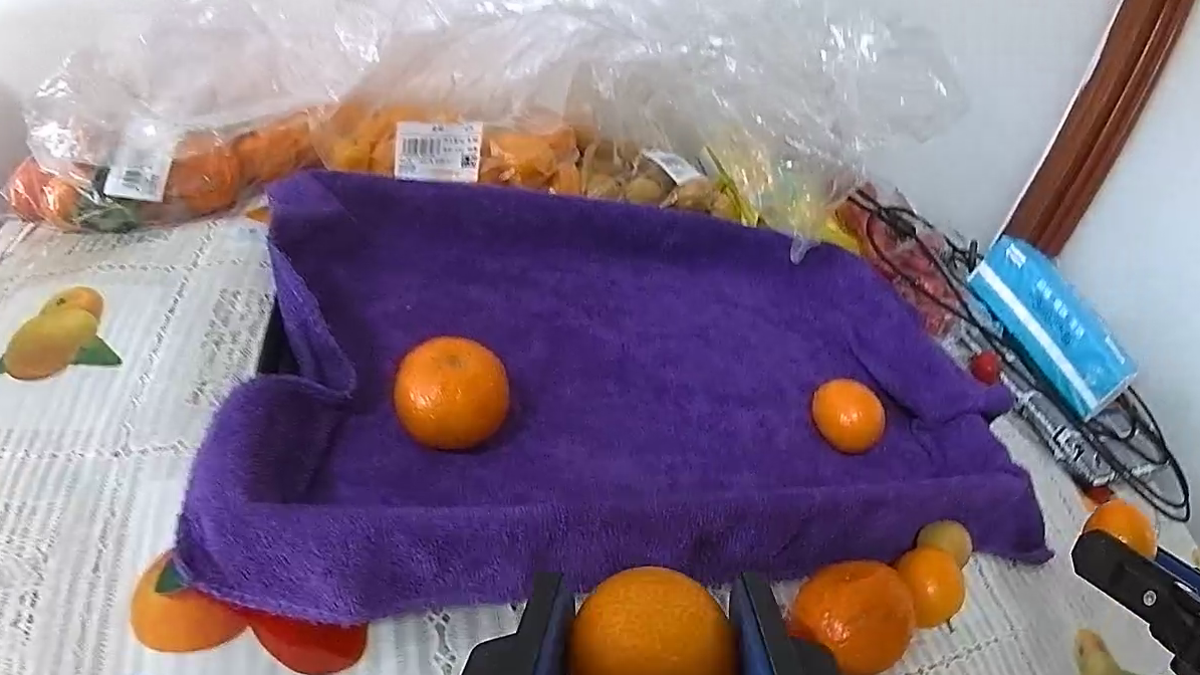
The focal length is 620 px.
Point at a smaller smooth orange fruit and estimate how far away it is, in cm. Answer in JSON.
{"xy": [848, 412], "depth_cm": 27.3}
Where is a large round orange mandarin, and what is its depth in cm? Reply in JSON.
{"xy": [652, 653], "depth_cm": 9.8}
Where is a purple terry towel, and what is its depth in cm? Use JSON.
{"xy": [669, 349], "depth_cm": 30.0}
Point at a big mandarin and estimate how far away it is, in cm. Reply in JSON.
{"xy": [853, 607], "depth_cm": 18.6}
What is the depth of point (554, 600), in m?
0.105
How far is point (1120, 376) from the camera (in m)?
0.365
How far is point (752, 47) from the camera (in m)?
0.263
